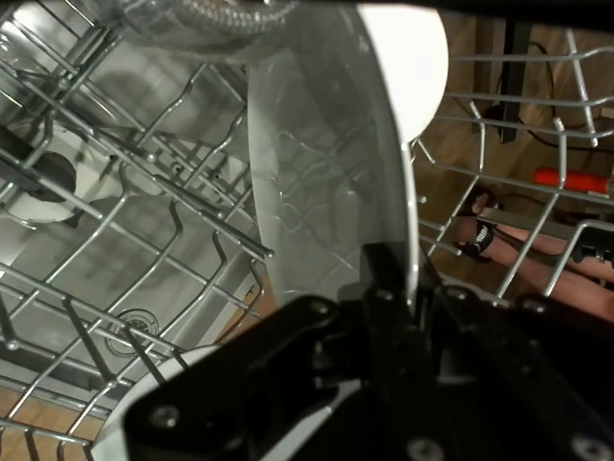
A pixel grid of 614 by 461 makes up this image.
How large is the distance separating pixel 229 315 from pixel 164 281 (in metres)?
0.13

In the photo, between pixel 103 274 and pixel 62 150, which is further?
pixel 103 274

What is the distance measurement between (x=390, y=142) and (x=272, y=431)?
89mm

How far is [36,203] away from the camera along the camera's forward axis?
27.3cm

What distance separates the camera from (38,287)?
0.26m

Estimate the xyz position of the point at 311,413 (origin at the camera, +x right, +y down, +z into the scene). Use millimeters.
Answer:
(1, 48, 123)

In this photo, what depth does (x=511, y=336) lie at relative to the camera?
101 millimetres

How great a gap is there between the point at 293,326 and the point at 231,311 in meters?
0.74

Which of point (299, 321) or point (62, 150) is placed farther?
point (62, 150)

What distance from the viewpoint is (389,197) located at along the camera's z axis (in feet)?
0.50

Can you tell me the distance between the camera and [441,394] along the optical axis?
0.09 meters

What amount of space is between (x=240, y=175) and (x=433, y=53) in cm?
16.3

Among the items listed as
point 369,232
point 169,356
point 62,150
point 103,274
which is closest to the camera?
point 369,232

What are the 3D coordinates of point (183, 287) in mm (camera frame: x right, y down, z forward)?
(-206, 95, 788)

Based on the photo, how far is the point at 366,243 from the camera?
0.563 feet

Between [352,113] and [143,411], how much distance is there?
0.11 metres

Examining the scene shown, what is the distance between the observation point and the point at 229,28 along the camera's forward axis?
0.469ft

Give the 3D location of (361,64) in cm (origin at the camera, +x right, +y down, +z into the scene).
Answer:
(1.7, -5.2, 14.6)

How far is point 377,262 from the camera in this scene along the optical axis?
0.507ft

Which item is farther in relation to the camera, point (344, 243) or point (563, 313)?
point (344, 243)

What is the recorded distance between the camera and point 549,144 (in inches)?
63.99

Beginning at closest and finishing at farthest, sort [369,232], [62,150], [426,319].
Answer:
1. [426,319]
2. [369,232]
3. [62,150]

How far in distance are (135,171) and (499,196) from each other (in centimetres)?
151.1
